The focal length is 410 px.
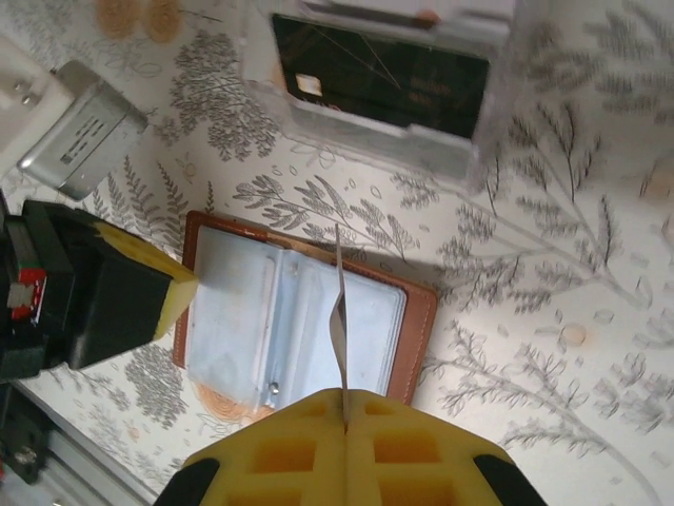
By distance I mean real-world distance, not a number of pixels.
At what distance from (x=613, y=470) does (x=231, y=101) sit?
257mm

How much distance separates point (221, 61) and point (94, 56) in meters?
0.108

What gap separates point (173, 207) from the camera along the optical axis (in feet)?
0.848

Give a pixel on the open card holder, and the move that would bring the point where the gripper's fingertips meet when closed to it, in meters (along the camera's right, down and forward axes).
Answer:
(416, 316), offset (0.033, -0.007, 0.091)

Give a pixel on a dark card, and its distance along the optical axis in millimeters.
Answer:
(379, 74), 156 millimeters

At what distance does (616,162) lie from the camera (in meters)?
0.158

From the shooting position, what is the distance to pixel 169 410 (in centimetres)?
28.7

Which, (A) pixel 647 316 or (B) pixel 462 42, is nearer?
(B) pixel 462 42

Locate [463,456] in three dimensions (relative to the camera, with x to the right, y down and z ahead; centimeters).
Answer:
(1.9, 3.1, 6.2)

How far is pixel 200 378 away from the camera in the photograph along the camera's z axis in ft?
0.855

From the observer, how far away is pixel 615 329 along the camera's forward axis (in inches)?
6.53

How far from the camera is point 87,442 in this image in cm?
33.5

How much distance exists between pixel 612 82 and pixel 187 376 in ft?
0.913

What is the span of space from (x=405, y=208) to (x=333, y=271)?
0.046 metres

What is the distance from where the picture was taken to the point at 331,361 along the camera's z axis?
207 millimetres

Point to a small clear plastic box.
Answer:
(463, 158)

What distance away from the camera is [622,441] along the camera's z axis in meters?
0.170

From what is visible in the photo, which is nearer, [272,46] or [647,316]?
[647,316]

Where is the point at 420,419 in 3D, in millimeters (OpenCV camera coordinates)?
(15, 30, 75)

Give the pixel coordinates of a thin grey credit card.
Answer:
[338,306]
